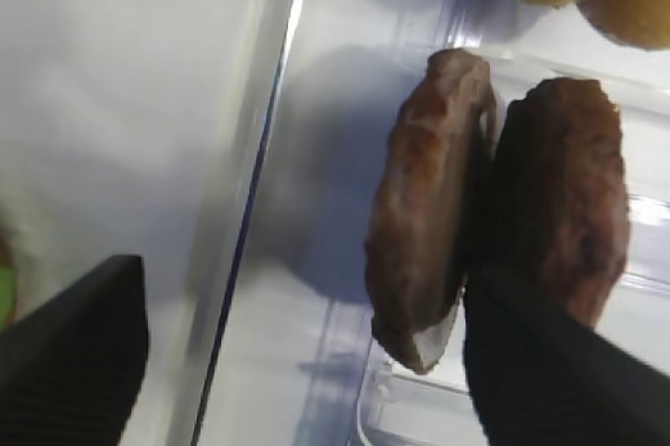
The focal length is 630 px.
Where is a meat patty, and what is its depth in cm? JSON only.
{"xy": [436, 144], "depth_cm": 14.9}
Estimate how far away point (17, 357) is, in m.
0.08
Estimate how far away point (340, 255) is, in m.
0.24
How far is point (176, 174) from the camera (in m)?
0.24
